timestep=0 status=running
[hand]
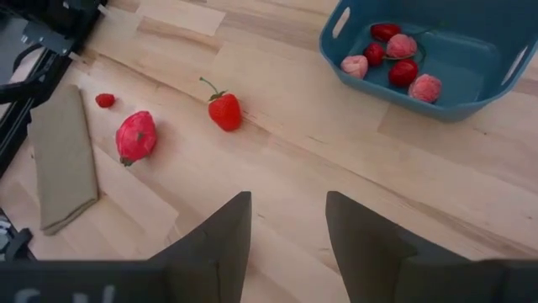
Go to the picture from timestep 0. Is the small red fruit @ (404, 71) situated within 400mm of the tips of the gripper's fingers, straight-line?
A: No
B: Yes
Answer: B: Yes
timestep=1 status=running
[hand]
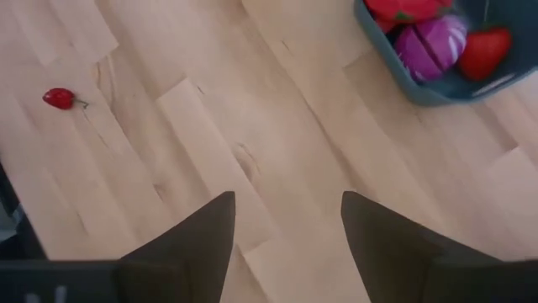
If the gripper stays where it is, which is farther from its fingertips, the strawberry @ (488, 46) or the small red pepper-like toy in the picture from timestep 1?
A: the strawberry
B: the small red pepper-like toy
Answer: B: the small red pepper-like toy
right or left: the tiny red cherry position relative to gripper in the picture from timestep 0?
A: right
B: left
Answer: B: left
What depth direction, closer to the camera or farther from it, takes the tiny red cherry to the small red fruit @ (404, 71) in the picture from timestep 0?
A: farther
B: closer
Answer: B: closer
